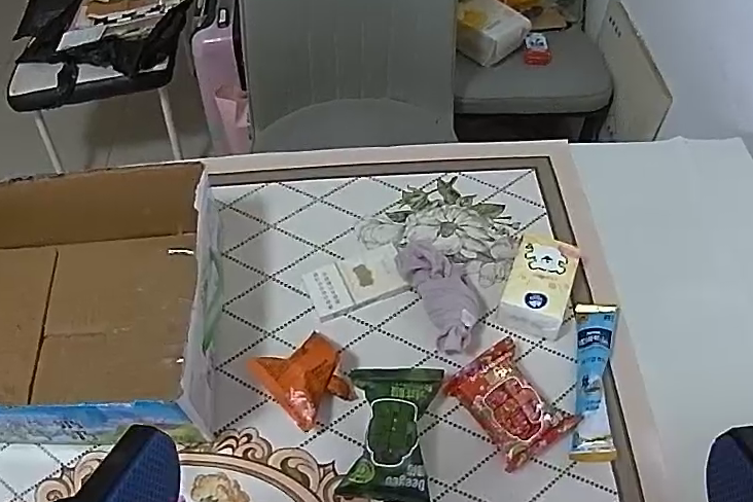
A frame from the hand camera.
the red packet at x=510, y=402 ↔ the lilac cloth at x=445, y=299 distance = 13 cm
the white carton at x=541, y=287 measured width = 7 cm
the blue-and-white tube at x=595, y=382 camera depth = 59 cm
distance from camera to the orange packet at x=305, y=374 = 54 cm
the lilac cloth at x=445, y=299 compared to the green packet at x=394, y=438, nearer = The green packet
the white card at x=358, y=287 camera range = 64 cm
